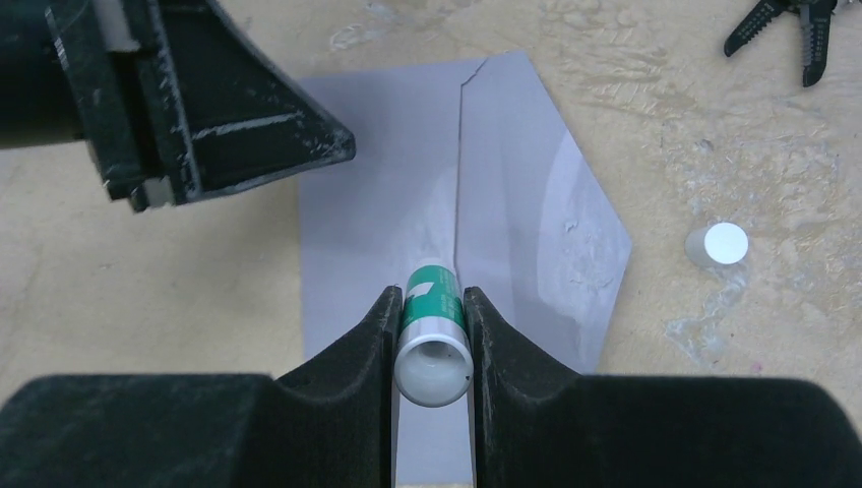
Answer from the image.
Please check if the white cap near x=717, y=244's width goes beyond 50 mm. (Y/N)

N

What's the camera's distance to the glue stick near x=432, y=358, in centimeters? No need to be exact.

approximately 11 cm

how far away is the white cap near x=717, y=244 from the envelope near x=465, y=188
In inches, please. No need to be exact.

approximately 5 in

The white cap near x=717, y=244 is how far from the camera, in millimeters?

approximately 204 mm

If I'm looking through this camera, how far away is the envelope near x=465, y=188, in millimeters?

approximately 234 mm

